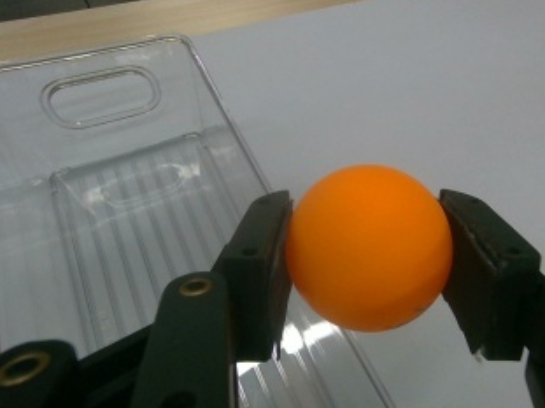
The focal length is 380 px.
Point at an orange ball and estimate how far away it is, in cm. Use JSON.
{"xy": [370, 232], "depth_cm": 6.8}
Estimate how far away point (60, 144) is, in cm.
21.4
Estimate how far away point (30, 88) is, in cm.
18.1
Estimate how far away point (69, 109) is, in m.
0.208
